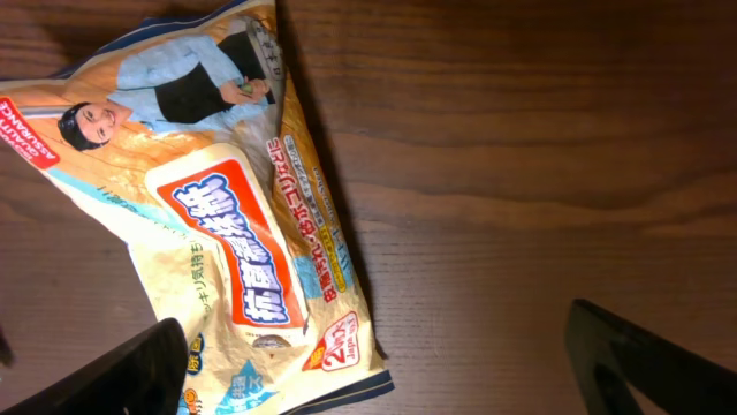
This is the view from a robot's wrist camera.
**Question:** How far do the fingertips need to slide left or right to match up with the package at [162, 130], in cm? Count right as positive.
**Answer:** -7.9

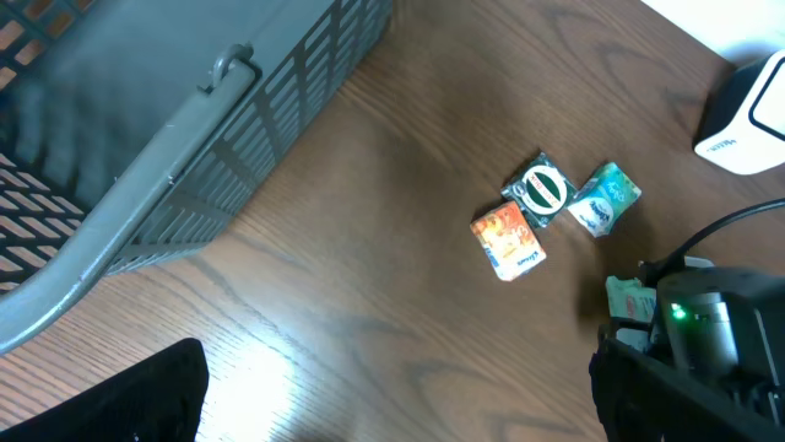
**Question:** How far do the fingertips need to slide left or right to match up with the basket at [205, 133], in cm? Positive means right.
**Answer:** -8.6

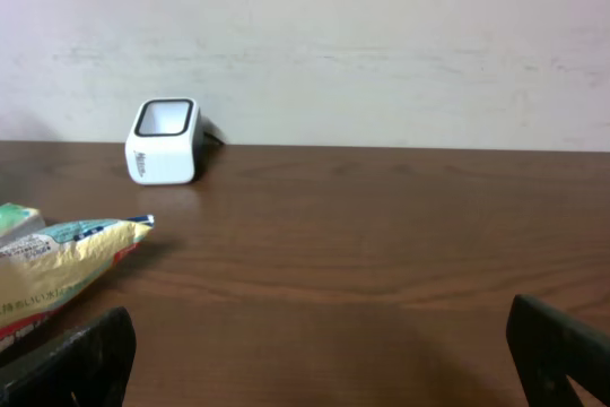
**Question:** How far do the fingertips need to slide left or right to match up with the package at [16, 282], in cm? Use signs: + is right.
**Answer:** -20.4

